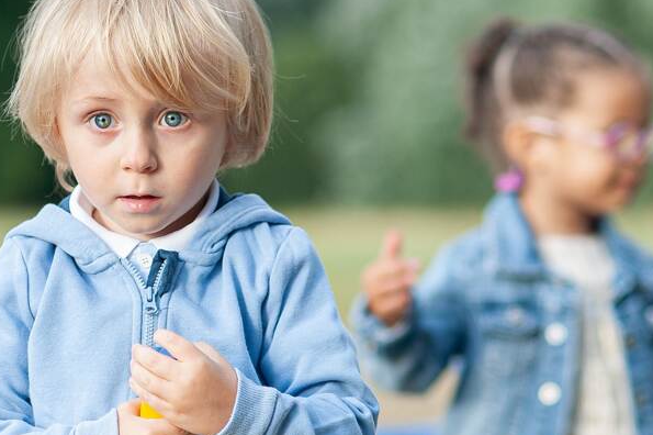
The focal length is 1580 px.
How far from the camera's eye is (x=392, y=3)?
24673mm

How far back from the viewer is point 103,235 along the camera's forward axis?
2130 millimetres

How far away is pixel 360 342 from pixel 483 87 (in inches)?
30.4

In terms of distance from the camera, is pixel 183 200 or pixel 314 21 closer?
pixel 183 200

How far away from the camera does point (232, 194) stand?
7.36 ft

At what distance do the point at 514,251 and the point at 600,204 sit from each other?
0.23m

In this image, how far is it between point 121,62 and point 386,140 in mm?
21708

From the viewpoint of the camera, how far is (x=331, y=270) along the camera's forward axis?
14.6 m

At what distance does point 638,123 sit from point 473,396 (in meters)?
0.71

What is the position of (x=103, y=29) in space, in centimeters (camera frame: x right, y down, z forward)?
(-28, -24, 203)

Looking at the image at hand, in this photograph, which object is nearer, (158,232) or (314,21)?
(158,232)

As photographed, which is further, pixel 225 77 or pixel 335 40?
pixel 335 40

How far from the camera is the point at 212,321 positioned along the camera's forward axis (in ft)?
6.82

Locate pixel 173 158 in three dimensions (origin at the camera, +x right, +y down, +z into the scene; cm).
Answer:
(-20, -8, 207)

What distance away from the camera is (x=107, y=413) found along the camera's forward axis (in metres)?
2.01

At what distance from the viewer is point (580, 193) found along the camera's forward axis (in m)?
3.51

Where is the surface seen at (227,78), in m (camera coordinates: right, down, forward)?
(-0.13, -0.18, 2.06)

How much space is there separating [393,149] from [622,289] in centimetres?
2013

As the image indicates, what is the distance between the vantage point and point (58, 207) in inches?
85.4

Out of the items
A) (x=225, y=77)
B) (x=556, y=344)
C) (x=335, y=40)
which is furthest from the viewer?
(x=335, y=40)

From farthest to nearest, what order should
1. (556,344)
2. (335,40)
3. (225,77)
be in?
1. (335,40)
2. (556,344)
3. (225,77)

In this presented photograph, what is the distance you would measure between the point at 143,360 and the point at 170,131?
34 centimetres

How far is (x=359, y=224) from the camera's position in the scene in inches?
816
